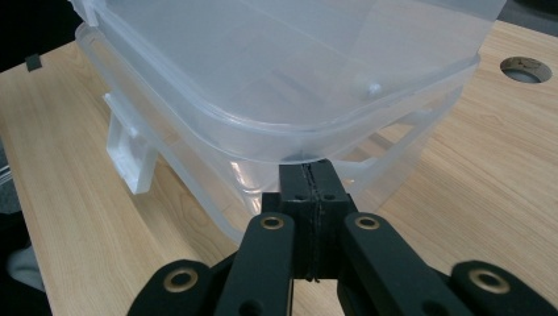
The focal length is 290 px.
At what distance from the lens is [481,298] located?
0.051m

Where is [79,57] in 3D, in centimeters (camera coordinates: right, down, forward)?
(-31.9, -16.1, 45.6)

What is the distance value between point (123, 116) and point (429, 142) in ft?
0.909

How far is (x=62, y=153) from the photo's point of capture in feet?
1.082

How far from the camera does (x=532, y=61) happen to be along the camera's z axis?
0.338m

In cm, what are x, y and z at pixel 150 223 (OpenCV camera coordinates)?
(-11.8, 6.0, 26.3)

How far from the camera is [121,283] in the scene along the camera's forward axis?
23.2cm

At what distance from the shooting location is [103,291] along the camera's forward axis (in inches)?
9.05

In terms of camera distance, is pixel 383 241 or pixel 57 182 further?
pixel 57 182

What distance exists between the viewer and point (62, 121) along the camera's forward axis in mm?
365

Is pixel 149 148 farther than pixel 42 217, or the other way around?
pixel 42 217

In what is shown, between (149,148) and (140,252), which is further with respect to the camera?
(140,252)

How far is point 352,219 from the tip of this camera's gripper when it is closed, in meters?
0.040

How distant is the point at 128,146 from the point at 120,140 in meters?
0.020

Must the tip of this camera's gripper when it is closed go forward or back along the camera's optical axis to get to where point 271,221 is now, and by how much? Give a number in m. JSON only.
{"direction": "back", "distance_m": 0.036}

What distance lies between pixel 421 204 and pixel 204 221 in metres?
0.191

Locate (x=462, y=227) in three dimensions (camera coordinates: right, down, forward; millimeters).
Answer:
(149, 56, 230)

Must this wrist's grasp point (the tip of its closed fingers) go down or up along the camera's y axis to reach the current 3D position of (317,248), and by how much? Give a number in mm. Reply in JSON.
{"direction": "down", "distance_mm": 20}

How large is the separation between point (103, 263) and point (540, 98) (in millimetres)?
460

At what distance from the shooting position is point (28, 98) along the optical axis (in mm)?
405

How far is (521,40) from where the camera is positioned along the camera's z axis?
0.362 m

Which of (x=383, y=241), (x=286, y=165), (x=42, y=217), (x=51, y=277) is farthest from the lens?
(x=42, y=217)

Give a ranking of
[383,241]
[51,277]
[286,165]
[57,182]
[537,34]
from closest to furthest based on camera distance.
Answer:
[383,241] → [286,165] → [51,277] → [57,182] → [537,34]

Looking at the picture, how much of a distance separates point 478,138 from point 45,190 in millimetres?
446

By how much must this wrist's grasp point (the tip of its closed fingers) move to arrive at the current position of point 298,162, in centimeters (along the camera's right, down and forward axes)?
(-0.1, -0.5, 0.7)

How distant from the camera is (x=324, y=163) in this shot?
117 mm

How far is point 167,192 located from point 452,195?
0.262 m
